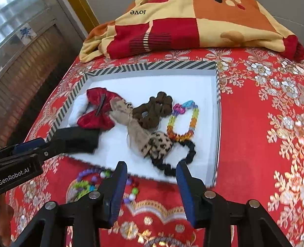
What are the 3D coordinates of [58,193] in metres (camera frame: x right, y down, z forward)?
(-0.186, 0.138, 0.235)

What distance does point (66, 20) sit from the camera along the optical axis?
21.74 inches

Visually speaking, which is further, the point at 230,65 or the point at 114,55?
the point at 114,55

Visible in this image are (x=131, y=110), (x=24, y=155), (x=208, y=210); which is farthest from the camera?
(x=131, y=110)

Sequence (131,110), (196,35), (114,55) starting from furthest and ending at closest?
(114,55)
(196,35)
(131,110)

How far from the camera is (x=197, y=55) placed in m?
0.339

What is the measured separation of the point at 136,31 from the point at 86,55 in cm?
21.7

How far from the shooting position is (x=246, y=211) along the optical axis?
0.197ft

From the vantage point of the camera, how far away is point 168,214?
17.6cm

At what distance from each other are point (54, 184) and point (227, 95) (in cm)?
38.7

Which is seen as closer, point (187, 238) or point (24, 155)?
point (24, 155)

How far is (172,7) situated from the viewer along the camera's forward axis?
1.189ft

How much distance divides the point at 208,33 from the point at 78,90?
1.188 ft

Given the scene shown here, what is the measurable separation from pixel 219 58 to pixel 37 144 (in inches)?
16.01

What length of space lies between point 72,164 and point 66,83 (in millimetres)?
334

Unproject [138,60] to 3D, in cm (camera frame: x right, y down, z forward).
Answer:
(-3.6, -17.2, 39.1)

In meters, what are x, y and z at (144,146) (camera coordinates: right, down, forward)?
(-0.009, 0.031, 0.203)

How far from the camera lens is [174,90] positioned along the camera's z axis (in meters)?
0.290

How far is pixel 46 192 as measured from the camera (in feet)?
0.798

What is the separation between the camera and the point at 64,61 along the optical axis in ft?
2.016

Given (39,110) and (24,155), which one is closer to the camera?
(24,155)

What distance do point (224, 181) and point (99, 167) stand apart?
184 mm

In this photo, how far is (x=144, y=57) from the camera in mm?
393
